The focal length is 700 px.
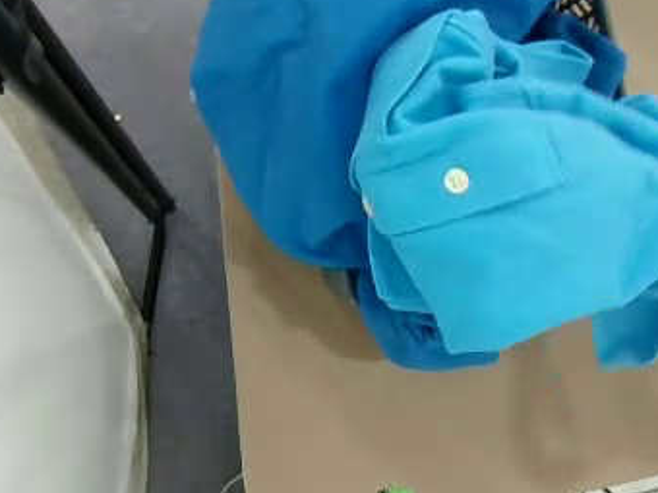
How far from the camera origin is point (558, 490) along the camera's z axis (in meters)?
0.587

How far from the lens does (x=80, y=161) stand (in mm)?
1381

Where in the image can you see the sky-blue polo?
(531, 196)

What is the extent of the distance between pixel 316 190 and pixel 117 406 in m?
0.914

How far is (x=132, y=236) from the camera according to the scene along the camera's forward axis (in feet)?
4.571

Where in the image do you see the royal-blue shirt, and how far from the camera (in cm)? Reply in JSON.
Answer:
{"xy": [318, 22], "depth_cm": 35.9}

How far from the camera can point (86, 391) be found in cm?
96.4

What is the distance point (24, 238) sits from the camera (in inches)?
37.35

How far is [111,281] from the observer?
1.325 meters

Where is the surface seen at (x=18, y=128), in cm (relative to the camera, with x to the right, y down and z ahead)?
(-61.5, -24.9, 130.8)

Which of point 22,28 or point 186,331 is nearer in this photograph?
point 22,28

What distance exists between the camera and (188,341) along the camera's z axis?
4.598 feet

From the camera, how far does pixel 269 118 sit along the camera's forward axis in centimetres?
40.1

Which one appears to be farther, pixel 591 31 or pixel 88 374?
pixel 88 374

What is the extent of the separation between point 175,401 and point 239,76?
1.110 m

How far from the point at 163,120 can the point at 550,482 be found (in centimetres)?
108.6

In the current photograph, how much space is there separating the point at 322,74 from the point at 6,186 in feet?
2.740

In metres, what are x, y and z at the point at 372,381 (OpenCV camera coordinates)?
(0.036, 0.108, 0.559)

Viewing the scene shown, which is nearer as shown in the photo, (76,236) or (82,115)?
(82,115)
